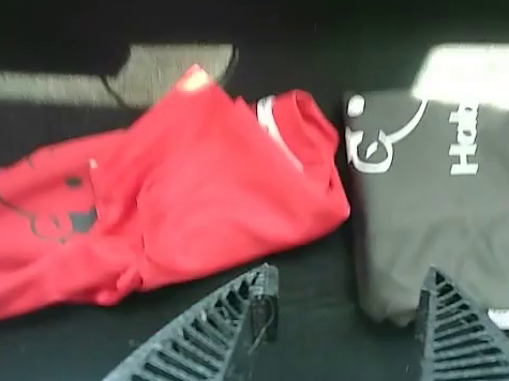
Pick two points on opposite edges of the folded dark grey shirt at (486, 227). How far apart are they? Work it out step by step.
Physical size ~ 15.2 cm
Endpoints: (477, 99), (493, 308)
Apparent size = sqrt((493 - 477)**2 + (308 - 99)**2) = 210 px
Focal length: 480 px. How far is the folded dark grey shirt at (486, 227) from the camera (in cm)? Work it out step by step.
Depth = focal length * physical size / apparent size = 480 * 15.2 / 210 = 34.7 cm
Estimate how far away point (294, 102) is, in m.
0.33
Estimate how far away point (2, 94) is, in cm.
34.7
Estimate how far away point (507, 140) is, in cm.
34.6
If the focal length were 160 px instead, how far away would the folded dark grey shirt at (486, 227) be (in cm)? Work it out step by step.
Depth = focal length * physical size / apparent size = 160 * 15.2 / 210 = 11.6 cm
